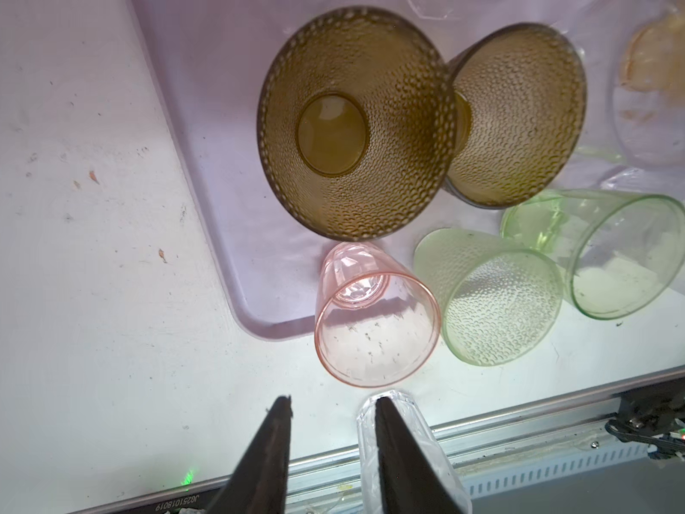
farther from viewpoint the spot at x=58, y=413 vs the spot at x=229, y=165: spot at x=58, y=413
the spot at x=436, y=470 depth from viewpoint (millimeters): 224
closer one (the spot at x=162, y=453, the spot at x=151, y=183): spot at x=151, y=183
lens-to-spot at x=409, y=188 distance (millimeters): 135
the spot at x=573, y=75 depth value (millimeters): 130
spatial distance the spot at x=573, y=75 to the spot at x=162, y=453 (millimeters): 408
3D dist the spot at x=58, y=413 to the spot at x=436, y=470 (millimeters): 324
